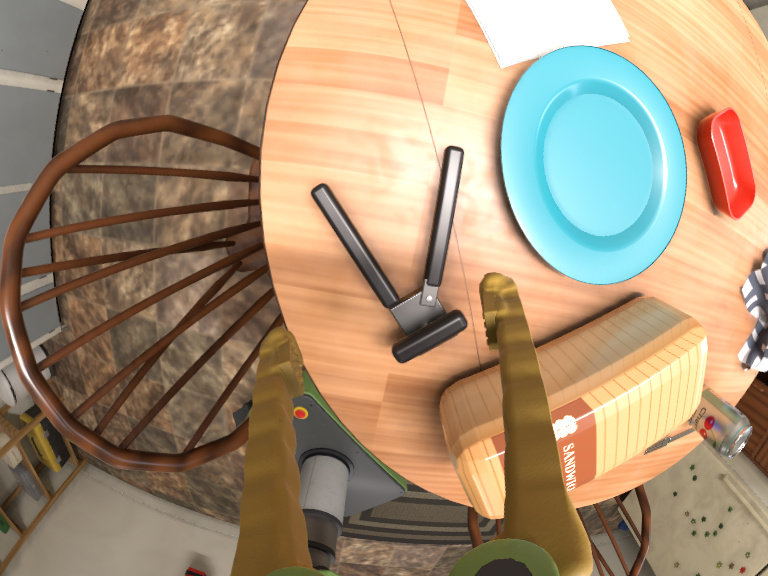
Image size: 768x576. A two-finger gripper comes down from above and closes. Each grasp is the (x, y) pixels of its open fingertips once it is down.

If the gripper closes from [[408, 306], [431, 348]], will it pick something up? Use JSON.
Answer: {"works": true}

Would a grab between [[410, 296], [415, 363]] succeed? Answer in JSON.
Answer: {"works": true}

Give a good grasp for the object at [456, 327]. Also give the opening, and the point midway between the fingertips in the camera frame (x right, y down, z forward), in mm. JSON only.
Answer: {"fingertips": [[390, 352], [459, 292]], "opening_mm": 83, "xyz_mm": [36, 32, 295]}

